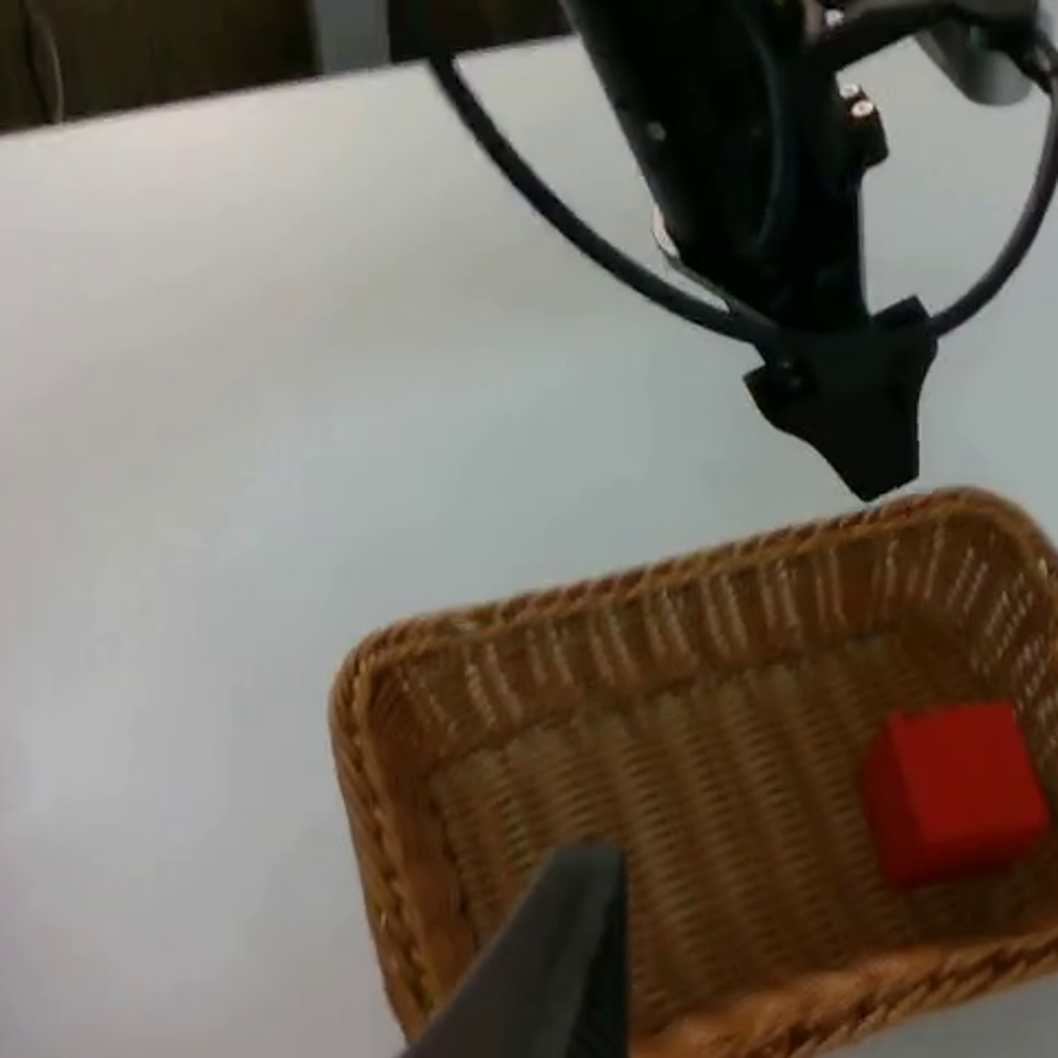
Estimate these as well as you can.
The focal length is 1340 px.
(1) To bring the basket at pixel (682, 710) to the block at pixel (953, 794), is the motion to the right or to the left in the image?
Solution: Right.
(2) Would a finger opening of 5 cm be wide enough for the block at pixel (953, 794)? Return a boolean.
Solution: False
